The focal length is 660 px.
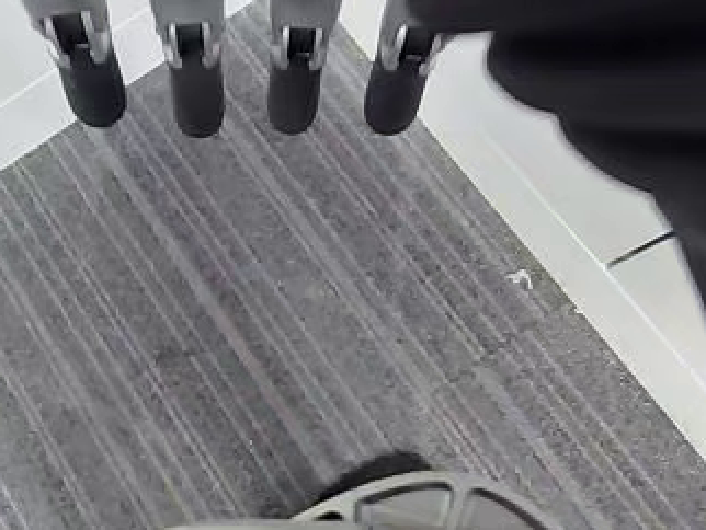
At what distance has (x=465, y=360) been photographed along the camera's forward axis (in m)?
0.63

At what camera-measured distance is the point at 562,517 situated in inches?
23.95

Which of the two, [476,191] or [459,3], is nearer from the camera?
[459,3]

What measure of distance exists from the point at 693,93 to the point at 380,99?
107 millimetres

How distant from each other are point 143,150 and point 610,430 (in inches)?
20.18

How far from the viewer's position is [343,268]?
0.65m

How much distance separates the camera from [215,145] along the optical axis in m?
0.67

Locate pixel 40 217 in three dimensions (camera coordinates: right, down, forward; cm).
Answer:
(-32.0, -4.9, 65.5)

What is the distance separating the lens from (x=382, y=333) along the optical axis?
25.18 inches

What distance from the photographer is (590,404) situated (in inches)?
24.66

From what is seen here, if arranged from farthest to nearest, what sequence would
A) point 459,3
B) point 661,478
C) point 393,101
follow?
point 661,478 → point 393,101 → point 459,3

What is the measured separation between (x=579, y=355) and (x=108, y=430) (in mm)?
437

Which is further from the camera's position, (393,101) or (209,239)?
(209,239)

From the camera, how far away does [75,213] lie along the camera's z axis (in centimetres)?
65.6

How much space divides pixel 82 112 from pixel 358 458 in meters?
0.52

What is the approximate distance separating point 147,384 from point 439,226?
0.32 meters

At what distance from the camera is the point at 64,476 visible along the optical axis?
24.27 inches

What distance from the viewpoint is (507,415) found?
24.61 inches

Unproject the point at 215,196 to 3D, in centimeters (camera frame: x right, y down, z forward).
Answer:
(-13.9, -7.2, 66.2)

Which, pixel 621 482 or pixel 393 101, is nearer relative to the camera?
pixel 393 101

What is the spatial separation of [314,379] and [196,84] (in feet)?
1.62

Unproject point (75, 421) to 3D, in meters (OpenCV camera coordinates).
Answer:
(-0.261, 0.146, 0.624)

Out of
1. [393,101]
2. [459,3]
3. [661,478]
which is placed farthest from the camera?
[661,478]
